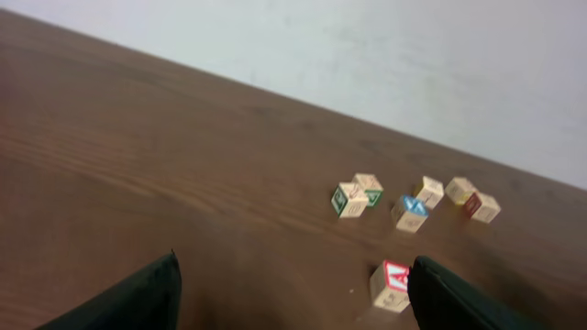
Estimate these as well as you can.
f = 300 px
<question>Want the block located at column 388, row 282 closer to the image centre? Push it from which side, left or right?</question>
<answer>right</answer>
<question>In a camera coordinate system whose z axis points into the scene, would the block located at column 388, row 282 sit at a higher z than the cube located at column 365, row 180?</question>
<answer>no</answer>
